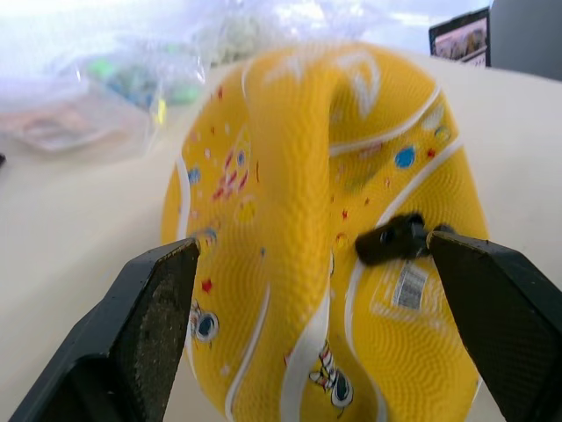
I need the actual distance from point x=265, y=345 to point x=539, y=362, not the on-screen one. Measure in cm.

5.6cm

How far from the camera would you say point x=158, y=340 is? Measure in cm.

6.9cm

i need the depth for point x=251, y=385
Measure in cm.

8.9cm

